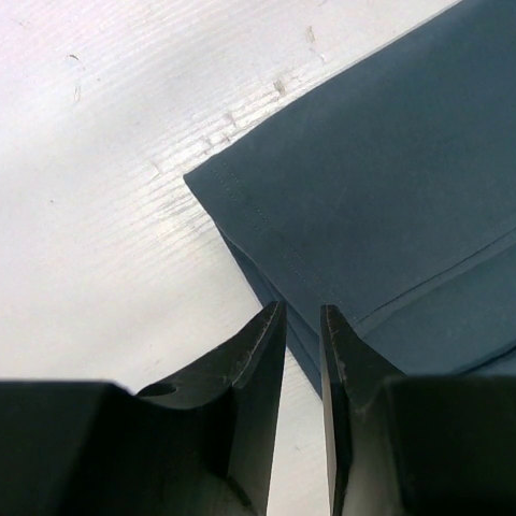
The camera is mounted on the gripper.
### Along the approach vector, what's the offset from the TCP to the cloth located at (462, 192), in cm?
9.3 centimeters

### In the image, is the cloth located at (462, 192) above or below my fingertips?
above

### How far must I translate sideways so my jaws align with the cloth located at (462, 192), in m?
right: 0.083 meters

